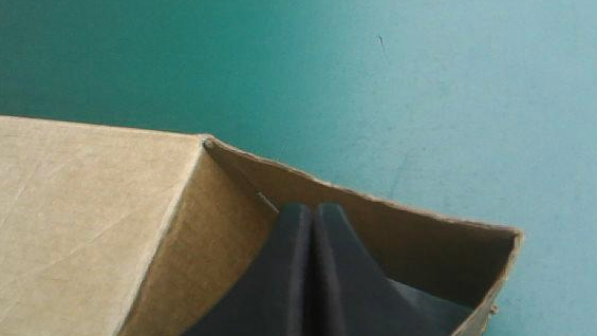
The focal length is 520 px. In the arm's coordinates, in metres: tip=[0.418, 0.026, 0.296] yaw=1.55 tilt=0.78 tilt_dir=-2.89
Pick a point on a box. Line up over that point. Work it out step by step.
Box: pixel (111, 234)
Where the gripper would land: (396, 288)
Gap right in the picture ≈ -0.071 m
Gap up in the picture ≈ 0.008 m
Picture right, in the arm's axes = (cos(yaw), sin(yaw)) = (cos(1.55), sin(1.55)) = (0.021, 1.000)
Picture up, in the arm's axes = (-sin(yaw), cos(yaw)) = (-1.000, 0.021)
Move = gap right × picture right + gap up × picture up = -0.071 × (0.021, 1.000) + 0.008 × (-1.000, 0.021) = (-0.009, -0.071) m
New position = tip + move = (0.418, 0.026) + (-0.009, -0.071) = (0.409, -0.045) m
Length of the move = √((-0.009)² + (-0.071)²) = 0.072 m
Already lined up (within 0.02 m)? 0.072 ≥ 0.02, so no
